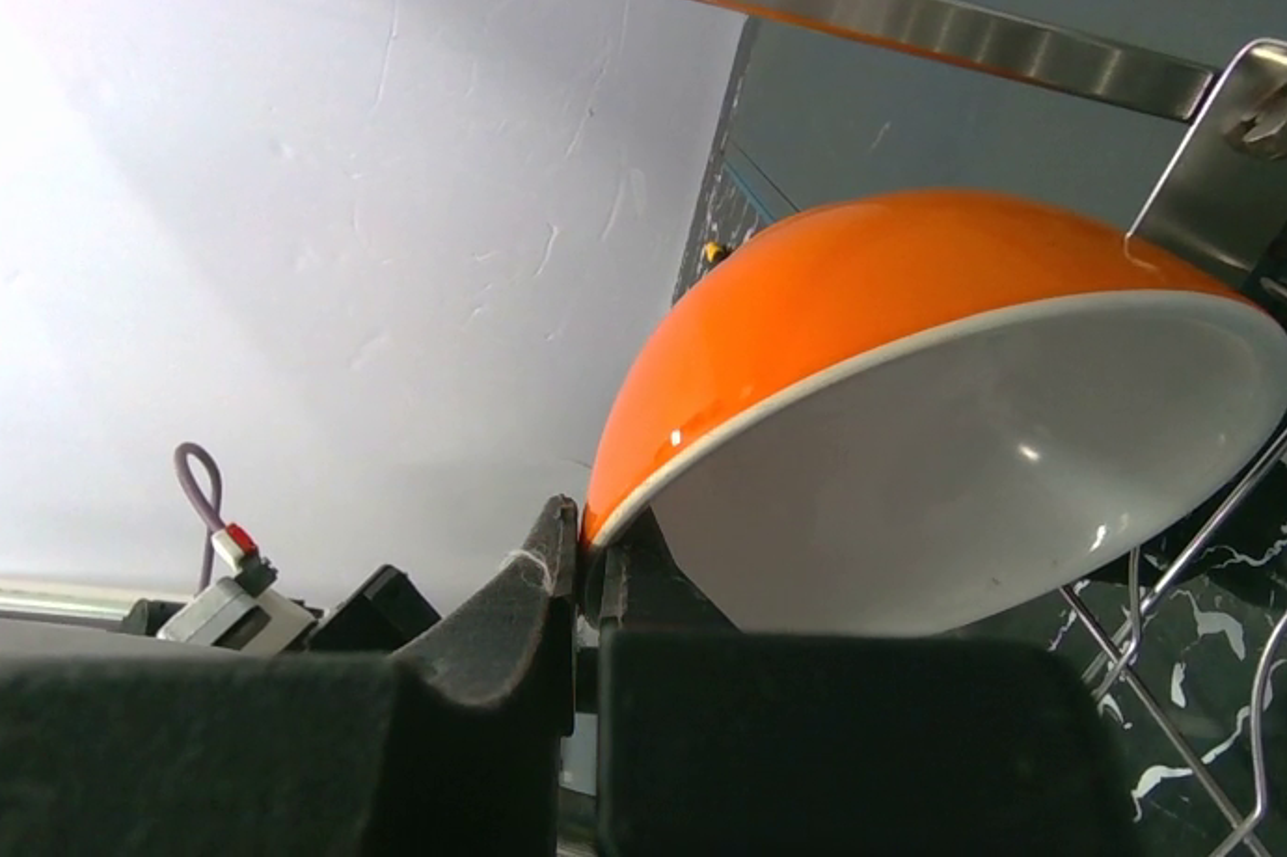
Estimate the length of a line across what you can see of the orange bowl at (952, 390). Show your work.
Physical size ≈ 10.7 cm
Edges: (611, 412), (1282, 412)
Size in pixels = 1282 − 611 = 671 px
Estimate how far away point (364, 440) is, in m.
0.934
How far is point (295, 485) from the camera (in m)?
0.952
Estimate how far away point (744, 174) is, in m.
0.539
